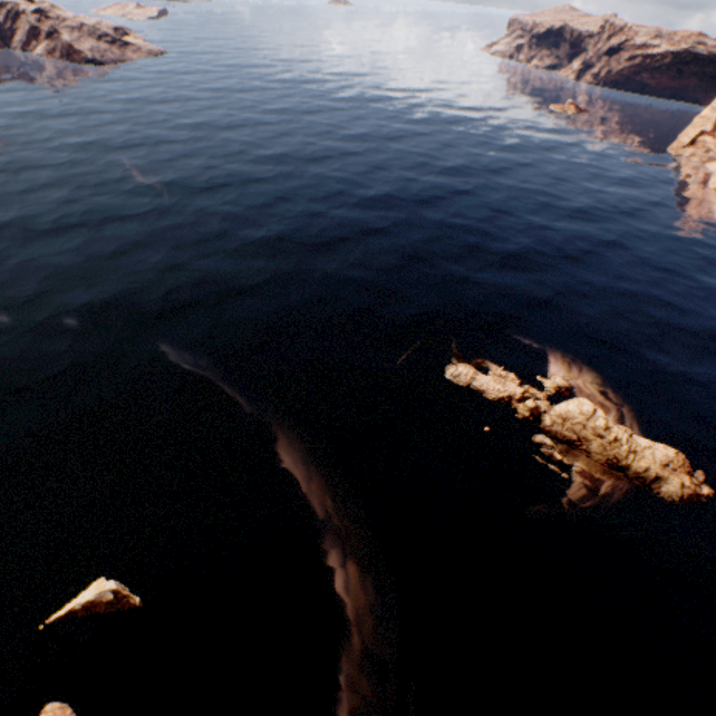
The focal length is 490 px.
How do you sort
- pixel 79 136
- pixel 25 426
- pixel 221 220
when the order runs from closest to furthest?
pixel 25 426, pixel 221 220, pixel 79 136

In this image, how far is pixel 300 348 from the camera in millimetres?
38976

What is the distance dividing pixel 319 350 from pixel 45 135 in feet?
209

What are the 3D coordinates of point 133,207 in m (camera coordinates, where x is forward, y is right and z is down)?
(55.27, -25.99, -17.30)

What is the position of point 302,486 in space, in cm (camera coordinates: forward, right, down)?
(2886, -338, 757)

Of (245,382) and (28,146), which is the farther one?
(28,146)

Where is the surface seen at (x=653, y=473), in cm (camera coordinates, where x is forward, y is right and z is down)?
(3212, 1802, 717)

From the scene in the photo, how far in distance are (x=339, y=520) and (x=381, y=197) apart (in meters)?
49.1

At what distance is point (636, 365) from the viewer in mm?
42947

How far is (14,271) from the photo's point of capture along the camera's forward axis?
42.4m

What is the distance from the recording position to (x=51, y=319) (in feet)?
124

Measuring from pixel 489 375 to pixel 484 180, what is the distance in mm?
46757

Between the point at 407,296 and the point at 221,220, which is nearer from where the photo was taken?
the point at 407,296

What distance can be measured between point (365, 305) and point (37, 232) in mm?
34588

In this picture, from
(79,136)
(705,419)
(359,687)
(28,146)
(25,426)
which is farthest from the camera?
(79,136)

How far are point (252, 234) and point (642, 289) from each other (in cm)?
4110

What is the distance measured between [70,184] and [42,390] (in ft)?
125

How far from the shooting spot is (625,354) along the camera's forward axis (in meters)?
44.0

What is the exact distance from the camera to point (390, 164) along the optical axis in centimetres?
7706

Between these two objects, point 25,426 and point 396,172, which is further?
point 396,172

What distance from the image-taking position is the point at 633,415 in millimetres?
37891

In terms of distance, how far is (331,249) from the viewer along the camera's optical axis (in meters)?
52.9

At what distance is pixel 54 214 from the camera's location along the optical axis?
51.8 metres
